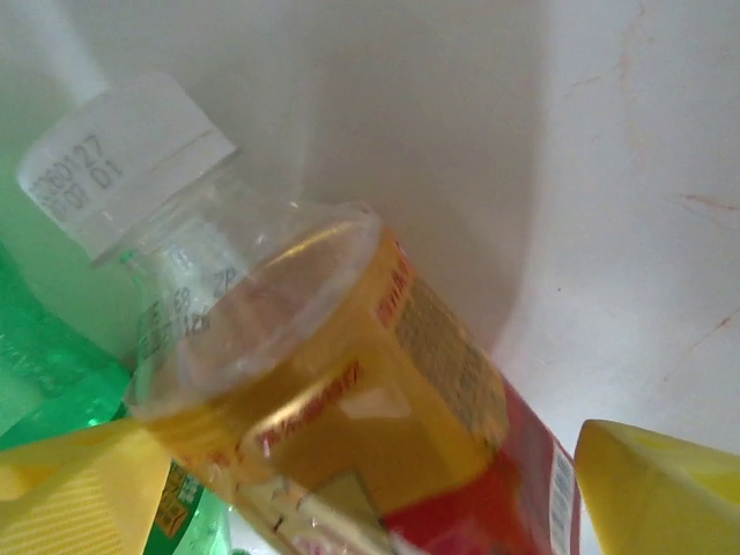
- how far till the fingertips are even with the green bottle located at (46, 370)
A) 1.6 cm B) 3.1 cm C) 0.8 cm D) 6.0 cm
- B
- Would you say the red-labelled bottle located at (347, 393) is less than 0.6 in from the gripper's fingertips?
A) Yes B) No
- B
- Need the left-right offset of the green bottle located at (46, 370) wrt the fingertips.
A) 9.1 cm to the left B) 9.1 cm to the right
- A
